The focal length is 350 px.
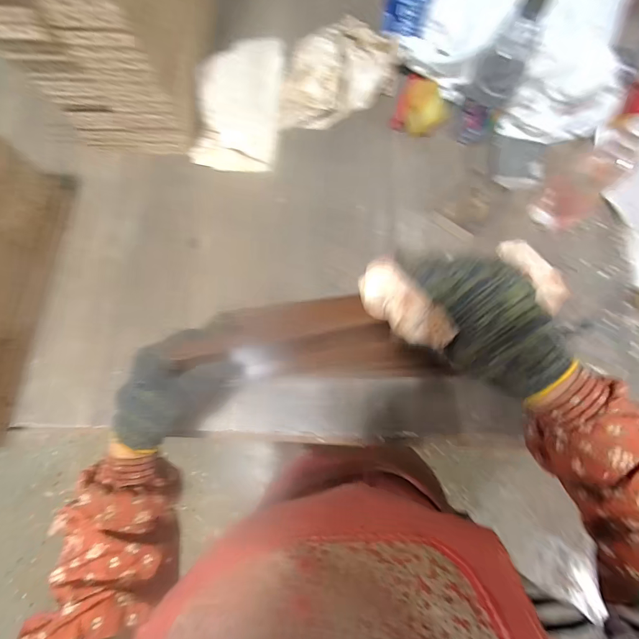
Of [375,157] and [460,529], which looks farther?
[375,157]

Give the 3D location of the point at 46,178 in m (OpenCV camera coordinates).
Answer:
(-0.379, -0.196, 0.479)

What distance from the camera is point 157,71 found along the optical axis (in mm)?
426

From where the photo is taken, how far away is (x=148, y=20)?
0.392 meters

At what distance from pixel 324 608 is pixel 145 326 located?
395 millimetres

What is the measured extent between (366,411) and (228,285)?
255mm

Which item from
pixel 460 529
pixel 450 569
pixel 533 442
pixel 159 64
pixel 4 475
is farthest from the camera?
pixel 4 475

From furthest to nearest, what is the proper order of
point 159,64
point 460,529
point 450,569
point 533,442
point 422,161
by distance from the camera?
point 422,161 → point 159,64 → point 533,442 → point 460,529 → point 450,569

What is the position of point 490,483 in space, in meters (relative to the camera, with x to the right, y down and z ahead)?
(0.597, 0.574, 1.263)

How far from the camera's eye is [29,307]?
45.9 centimetres

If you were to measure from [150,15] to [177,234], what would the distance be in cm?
25.4

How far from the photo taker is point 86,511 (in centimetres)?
30.7

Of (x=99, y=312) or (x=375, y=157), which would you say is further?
(x=375, y=157)

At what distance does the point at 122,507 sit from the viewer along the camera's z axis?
1.038ft

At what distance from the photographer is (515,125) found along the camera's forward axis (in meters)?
0.556

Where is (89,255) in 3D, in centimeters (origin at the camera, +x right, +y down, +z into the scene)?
(-32.4, -9.0, 48.8)

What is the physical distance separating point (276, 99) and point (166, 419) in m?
0.484

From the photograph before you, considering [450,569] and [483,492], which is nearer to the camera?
[450,569]

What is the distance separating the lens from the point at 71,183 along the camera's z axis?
512mm

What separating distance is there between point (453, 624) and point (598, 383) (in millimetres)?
203

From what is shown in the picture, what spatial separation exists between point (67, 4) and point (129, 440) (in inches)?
17.03

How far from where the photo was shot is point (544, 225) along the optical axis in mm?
528

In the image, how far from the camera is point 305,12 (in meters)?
0.644
